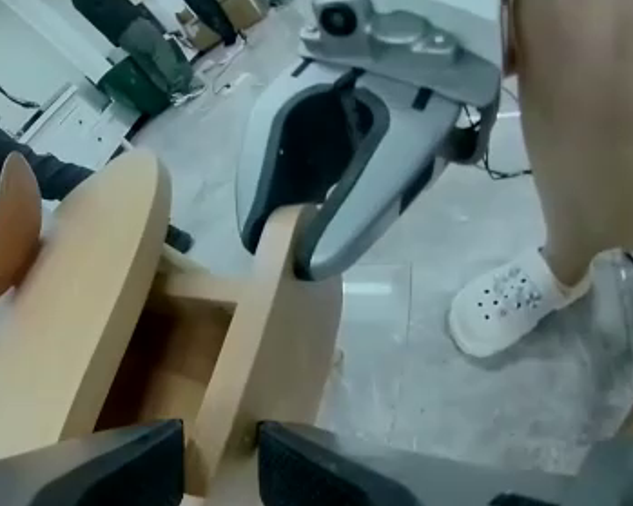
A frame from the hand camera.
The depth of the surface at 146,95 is 87.3 inches.
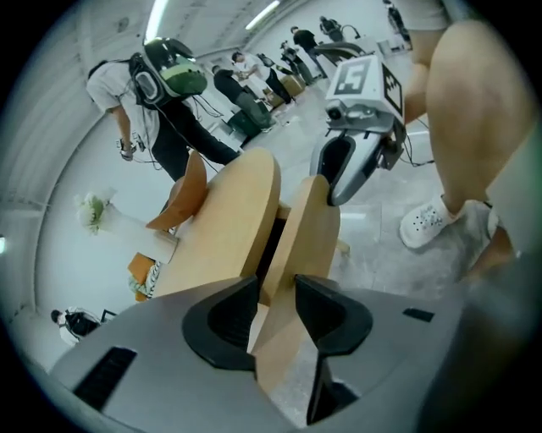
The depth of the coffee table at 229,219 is 6.3 inches.
